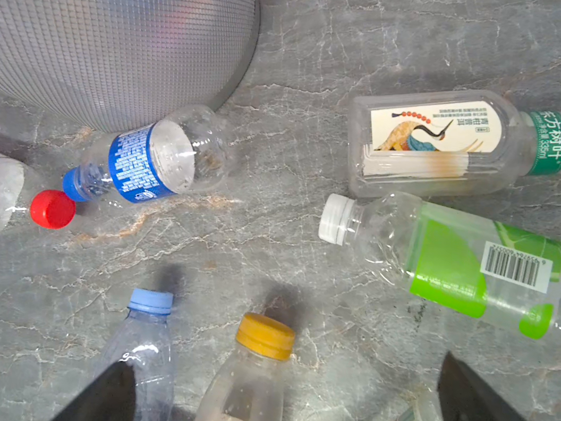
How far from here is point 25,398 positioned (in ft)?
1.11

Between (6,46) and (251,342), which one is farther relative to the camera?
(251,342)

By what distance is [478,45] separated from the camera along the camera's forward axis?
10.78 inches

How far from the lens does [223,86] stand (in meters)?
0.31

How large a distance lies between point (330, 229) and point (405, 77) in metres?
0.14

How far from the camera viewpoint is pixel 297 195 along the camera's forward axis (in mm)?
297

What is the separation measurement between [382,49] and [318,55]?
0.06 metres

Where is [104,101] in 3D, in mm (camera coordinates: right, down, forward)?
(-128, -75, 257)

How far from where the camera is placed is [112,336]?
0.985 ft

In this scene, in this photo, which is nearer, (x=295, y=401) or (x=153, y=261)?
(x=295, y=401)

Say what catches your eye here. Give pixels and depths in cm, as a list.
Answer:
- green-labelled bottle [478,264]: 20.5 cm

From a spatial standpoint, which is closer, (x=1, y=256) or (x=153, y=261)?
(x=153, y=261)

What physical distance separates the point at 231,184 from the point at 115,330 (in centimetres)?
15.7

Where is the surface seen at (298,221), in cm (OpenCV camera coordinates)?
(1.5, 0.7, 29.4)

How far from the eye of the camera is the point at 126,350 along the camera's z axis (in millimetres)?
281

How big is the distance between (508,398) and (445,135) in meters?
0.17

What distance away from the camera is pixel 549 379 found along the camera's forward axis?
0.784ft

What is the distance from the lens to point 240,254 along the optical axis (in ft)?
0.99
